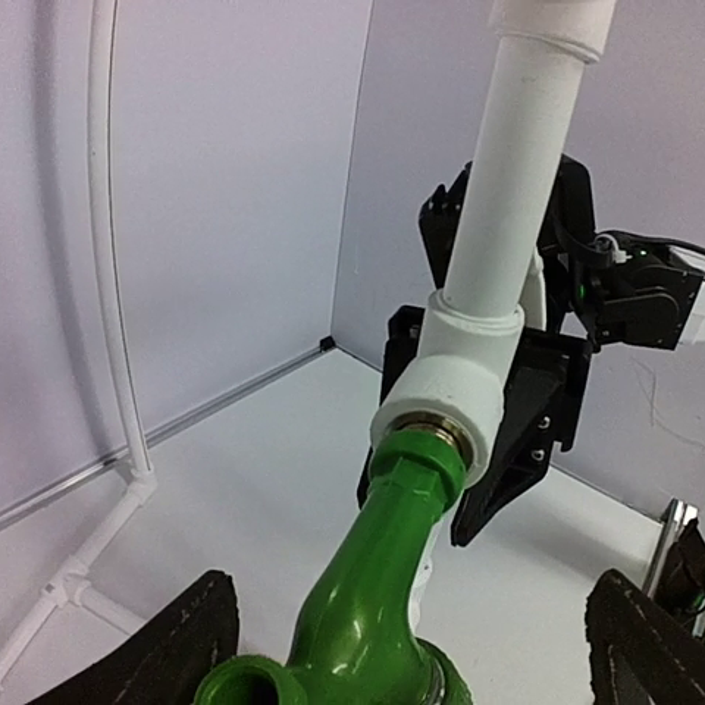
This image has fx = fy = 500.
> Would the tee at (451, 387) need a longer hook than the green faucet at (378, 572) to pull it in to the camera?
Yes.
> If both were identical tools, which would look smaller to this wrist camera, the tee at (451, 387) or the green faucet at (378, 572)?
The tee.
